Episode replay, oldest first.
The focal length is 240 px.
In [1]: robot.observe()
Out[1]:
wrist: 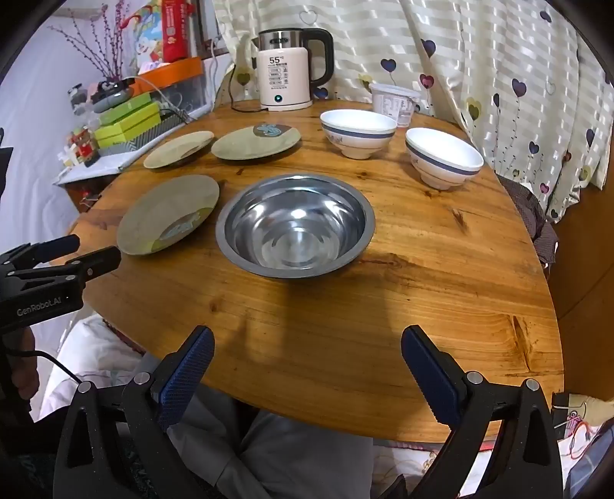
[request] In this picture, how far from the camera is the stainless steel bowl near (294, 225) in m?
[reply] 0.228 m
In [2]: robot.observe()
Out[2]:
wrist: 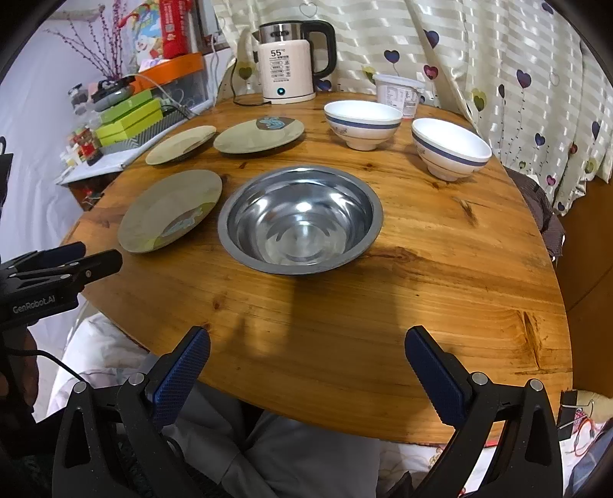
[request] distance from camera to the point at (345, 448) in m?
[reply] 0.182 m
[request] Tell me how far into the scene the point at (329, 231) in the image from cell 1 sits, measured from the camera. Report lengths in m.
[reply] 0.217 m
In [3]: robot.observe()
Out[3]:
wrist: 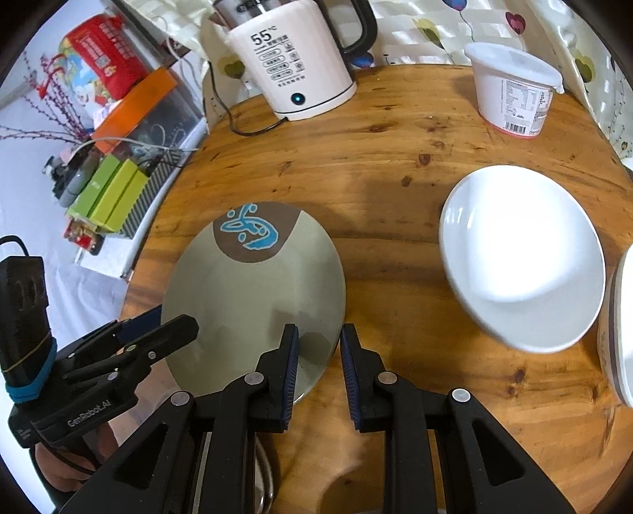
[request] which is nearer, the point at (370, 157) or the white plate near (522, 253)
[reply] The white plate near (522, 253)
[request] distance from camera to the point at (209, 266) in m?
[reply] 0.175 m
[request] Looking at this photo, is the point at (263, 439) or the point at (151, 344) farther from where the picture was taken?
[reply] The point at (263, 439)
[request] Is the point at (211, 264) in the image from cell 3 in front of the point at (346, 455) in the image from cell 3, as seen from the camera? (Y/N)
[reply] N
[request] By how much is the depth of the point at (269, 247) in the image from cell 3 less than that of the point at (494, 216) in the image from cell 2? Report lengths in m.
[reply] 0.057 m
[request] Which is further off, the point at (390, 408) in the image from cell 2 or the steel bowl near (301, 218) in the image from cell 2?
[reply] The steel bowl near (301, 218) in the image from cell 2
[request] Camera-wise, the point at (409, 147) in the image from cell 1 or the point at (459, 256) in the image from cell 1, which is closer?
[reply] The point at (459, 256) in the image from cell 1
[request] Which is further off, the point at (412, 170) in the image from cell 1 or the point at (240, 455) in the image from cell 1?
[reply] The point at (412, 170) in the image from cell 1
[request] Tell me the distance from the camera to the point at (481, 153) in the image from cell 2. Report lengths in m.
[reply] 0.221 m
